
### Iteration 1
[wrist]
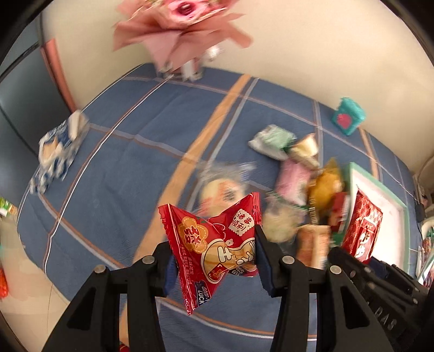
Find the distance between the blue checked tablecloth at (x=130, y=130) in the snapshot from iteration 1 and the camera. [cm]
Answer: 29.5 centimeters

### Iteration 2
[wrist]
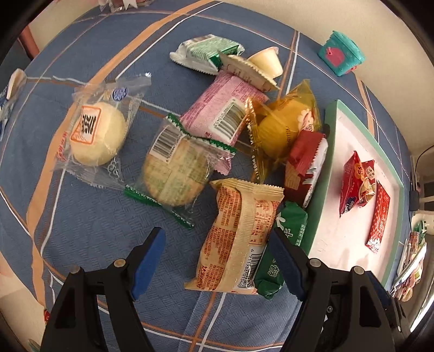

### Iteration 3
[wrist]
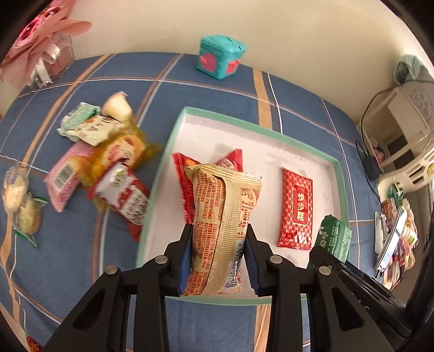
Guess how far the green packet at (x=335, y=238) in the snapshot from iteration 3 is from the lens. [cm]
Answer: 13.7 centimeters

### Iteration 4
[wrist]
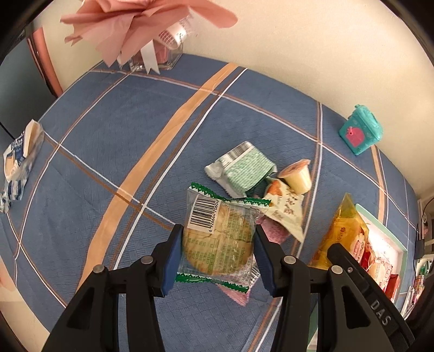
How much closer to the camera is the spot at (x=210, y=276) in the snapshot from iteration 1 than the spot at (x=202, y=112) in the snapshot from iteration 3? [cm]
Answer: 12.9 centimeters
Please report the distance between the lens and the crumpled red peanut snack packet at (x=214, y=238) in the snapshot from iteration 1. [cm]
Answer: 9.4 centimeters

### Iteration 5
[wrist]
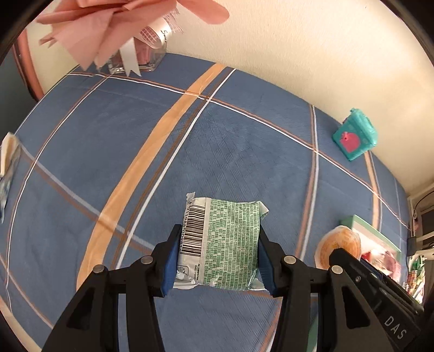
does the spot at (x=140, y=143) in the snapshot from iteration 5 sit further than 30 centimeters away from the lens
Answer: nope
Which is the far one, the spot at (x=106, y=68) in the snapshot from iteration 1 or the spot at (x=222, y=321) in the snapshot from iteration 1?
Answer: the spot at (x=106, y=68) in the snapshot from iteration 1
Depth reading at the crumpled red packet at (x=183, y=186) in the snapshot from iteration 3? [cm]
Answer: 16.3 centimeters
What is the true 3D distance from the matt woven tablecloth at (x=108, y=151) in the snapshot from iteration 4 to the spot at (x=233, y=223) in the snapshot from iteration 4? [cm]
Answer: 21.1 centimeters
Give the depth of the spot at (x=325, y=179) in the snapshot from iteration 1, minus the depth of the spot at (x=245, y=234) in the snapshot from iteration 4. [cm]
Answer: 11.8 centimeters
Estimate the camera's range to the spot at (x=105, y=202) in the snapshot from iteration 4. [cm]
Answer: 18.0 centimeters
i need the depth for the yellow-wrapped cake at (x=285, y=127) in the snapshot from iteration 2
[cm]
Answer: 15.8 centimeters
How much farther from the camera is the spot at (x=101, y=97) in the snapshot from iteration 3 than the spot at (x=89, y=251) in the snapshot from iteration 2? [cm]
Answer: 8.1 centimeters
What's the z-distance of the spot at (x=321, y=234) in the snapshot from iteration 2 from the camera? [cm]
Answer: 19.2 centimeters
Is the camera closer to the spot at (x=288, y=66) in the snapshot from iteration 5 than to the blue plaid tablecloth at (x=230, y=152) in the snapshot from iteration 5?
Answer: nope
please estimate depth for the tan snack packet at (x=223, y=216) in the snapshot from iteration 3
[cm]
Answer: 9.5 centimeters
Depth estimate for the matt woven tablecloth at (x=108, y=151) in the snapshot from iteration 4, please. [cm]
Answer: 20.6 centimeters
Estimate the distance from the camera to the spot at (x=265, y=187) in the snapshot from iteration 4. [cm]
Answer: 19.7 centimeters
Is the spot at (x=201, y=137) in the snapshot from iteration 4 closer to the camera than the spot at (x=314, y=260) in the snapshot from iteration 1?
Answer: nope
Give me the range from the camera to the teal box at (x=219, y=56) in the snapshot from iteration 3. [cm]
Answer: 25.1 centimeters
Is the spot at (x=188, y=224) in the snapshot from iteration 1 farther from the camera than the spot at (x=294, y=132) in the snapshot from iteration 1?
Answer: nope
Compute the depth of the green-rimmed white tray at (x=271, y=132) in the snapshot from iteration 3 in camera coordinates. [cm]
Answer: 23.8 centimeters
